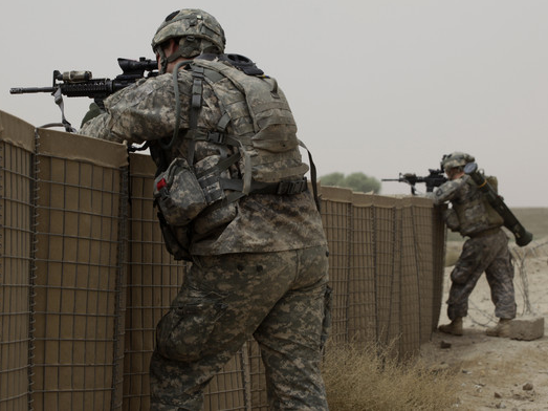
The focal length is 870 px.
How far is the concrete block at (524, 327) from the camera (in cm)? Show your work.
Edges: (509, 328), (544, 328)
True size ≈ 39.7 cm
Size in the image = 544 - 509 = 35 px
Distance = focal length · true size / size in the image = 870 · 39.7 / 35 = 986.8 cm
